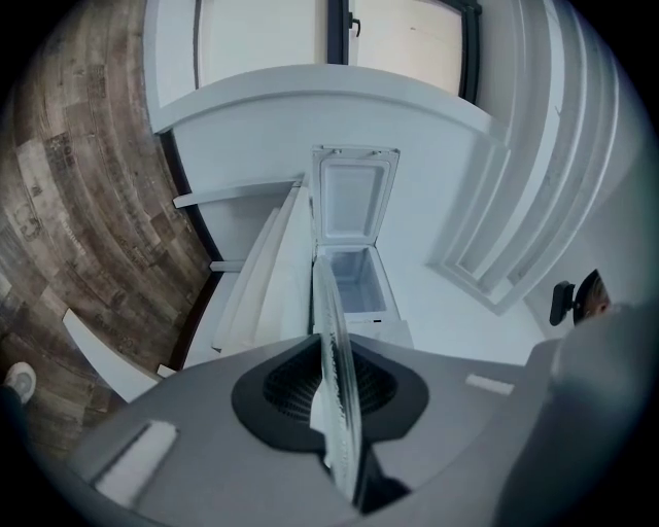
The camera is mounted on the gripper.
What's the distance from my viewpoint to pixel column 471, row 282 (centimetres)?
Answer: Around 93.5cm.
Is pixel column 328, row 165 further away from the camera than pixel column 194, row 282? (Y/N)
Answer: N
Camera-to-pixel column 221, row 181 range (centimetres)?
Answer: Pixel column 221, row 181 sits about 60.3cm away.
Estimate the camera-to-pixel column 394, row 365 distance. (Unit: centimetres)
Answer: Maybe 6.3cm.
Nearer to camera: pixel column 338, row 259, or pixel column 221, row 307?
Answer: That's pixel column 338, row 259.
